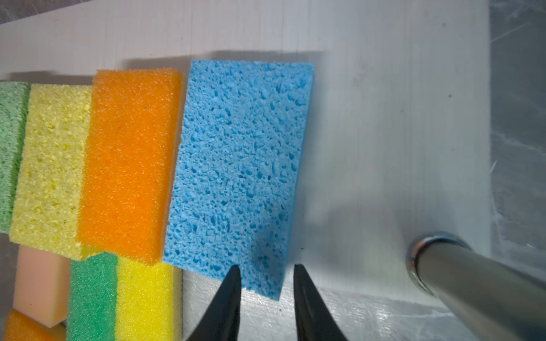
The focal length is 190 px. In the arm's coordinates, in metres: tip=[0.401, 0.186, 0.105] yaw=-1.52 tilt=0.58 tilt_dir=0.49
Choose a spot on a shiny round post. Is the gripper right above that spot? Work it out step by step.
Shiny round post: at (473, 280)
Spot straight below the gripper: (270, 263)
Gap right in the image ≈ 0.082 m
Gap up in the image ≈ 0.009 m, after correcting for the viewing angle (in raw pixels, the point is below the landing spot)
Image right, in the arm's axes = (cos(yaw), sin(yaw)) = (cos(-1.52), sin(-1.52)) = (0.051, -0.999)
Image up, in the arm's axes = (-sin(yaw), cos(yaw)) = (0.999, 0.051)
Move = gap right · image right + gap up · image up = 0.082 · (0.051, -0.999) + 0.009 · (0.999, 0.051) = (0.013, -0.081) m
Goal = tip + move = (0.401, 0.186) + (0.013, -0.081) = (0.414, 0.105) m
Distance to move = √(0.013² + (-0.081)²) = 0.082 m
Lined up (within 0.02 m)? 0.082 ≥ 0.02, so no
